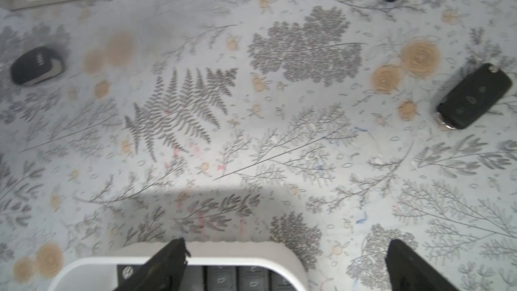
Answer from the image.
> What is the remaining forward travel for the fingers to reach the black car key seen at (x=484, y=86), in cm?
13.5 cm.
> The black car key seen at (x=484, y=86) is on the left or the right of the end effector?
Right.
